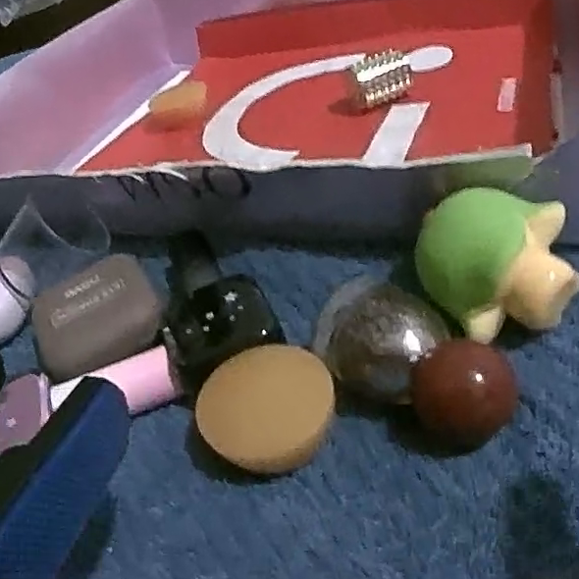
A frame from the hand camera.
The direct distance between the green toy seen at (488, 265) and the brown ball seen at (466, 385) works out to 4 cm.
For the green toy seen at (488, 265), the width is 4 cm.
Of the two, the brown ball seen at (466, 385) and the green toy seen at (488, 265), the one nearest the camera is the brown ball.
